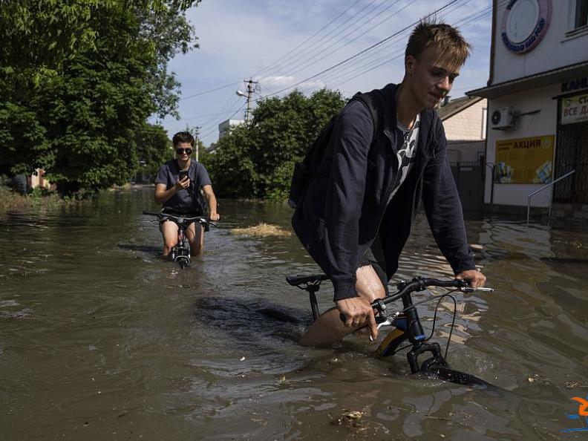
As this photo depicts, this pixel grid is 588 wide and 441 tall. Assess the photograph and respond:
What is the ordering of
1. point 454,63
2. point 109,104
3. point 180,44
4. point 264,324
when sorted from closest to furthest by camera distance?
point 454,63, point 264,324, point 109,104, point 180,44

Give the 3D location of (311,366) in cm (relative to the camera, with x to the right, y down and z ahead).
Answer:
(11, 92, 321)

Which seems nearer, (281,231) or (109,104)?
(281,231)

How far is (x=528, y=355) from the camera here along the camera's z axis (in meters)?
3.44

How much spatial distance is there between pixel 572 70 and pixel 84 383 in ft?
53.8

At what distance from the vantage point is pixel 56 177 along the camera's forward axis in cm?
2152

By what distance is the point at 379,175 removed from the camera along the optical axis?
2805mm

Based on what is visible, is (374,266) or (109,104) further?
(109,104)

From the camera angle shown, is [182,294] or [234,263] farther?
[234,263]

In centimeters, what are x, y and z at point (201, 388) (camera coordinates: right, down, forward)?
(-52, 94, 287)

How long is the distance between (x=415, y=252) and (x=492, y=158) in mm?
12935

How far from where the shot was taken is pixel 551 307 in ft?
15.7

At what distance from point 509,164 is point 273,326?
17.1 metres

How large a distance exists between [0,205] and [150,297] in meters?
16.1

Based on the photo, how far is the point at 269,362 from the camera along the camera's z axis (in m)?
3.33

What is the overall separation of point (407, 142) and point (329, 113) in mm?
30955

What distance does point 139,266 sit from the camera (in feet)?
22.9

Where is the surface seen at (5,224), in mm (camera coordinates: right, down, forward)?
(-6821, 97, 12272)

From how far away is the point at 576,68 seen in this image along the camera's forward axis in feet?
48.6

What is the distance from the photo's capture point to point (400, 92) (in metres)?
2.81

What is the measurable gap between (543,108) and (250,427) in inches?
710

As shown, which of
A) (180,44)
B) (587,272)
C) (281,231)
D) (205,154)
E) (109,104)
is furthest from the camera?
(205,154)

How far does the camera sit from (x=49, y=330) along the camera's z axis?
3.96 metres
